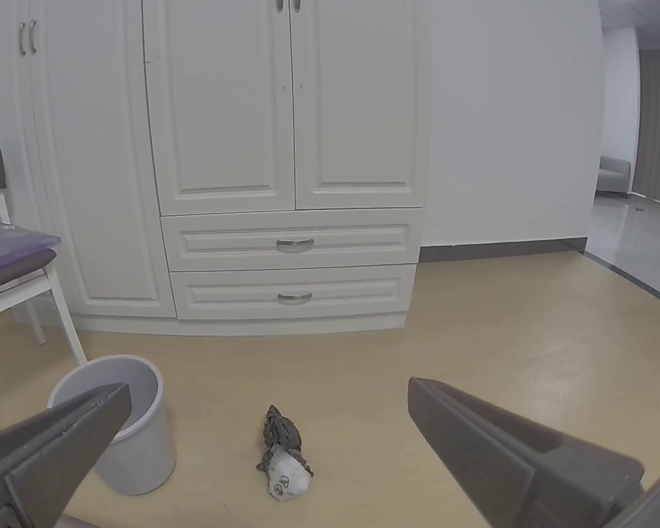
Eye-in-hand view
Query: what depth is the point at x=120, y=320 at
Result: Approximately 89.2 centimetres
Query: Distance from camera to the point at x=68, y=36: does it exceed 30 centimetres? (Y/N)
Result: Y
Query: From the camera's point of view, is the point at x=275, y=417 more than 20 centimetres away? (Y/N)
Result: Y
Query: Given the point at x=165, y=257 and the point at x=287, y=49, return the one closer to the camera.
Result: The point at x=287, y=49
